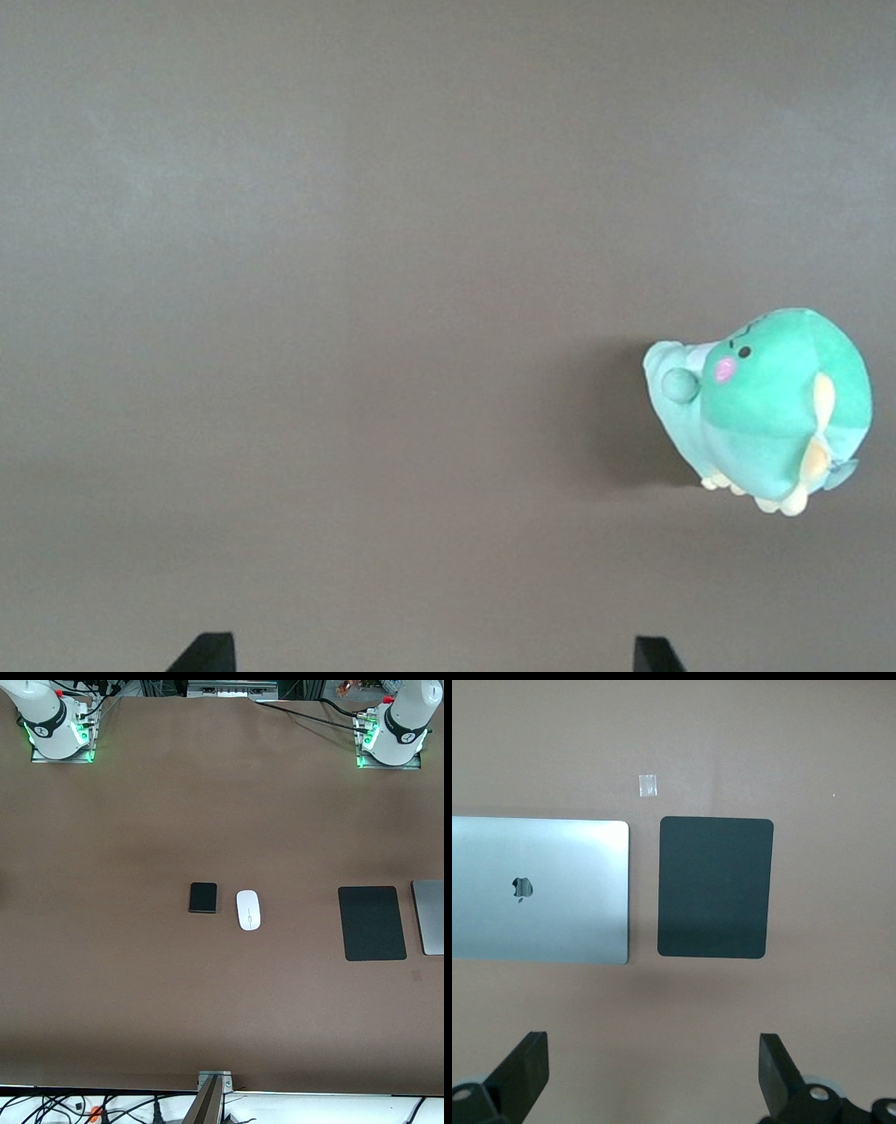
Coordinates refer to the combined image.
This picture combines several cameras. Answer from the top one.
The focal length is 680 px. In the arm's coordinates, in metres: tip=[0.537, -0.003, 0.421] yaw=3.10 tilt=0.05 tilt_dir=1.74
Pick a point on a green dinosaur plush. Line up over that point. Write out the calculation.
Green dinosaur plush: pixel (761, 410)
Going straight down, the gripper lands at: (462, 397)
Offset right in the picture ≈ 0.185 m
Offset up in the picture ≈ 0.015 m
Picture right, in the arm's axes = (cos(yaw), sin(yaw)) = (cos(3.10), sin(3.10)) = (-0.999, 0.042)
Picture up, in the arm's axes = (-sin(yaw), cos(yaw)) = (-0.042, -0.999)
Move = offset right · picture right + offset up · picture up = 0.185 · (-0.999, 0.042) + 0.015 · (-0.042, -0.999) = (-0.185, -0.007) m
Goal = tip + move = (0.537, -0.003) + (-0.185, -0.007) = (0.352, -0.010) m
Length of the move = √((-0.185)² + (-0.007)²) = 0.185 m
Lined up before the move (within 0.02 m)? 0.185 ≥ 0.02, so no
